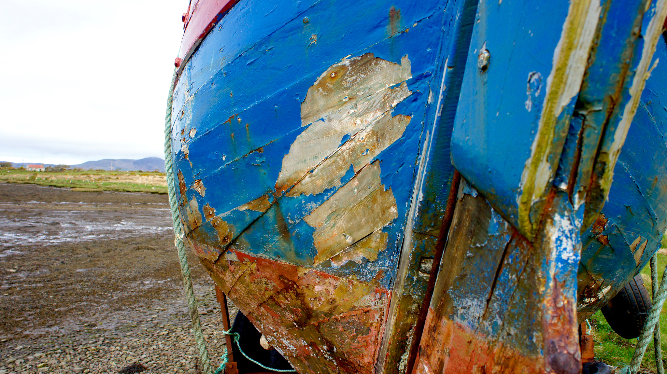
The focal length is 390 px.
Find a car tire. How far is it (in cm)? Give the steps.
Pixel: (628, 309)
Edges: (619, 335), (640, 276)
Apparent size = √((640 − 619)² + (335 − 276)²) = 63 px
Real size ≈ 42.0 cm
Distance from the camera = focal length × real size / apparent size = 390 × 42.0 / 63 = 260.0 cm
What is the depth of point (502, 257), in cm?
110.4
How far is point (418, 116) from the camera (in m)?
1.332
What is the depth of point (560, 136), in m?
0.961
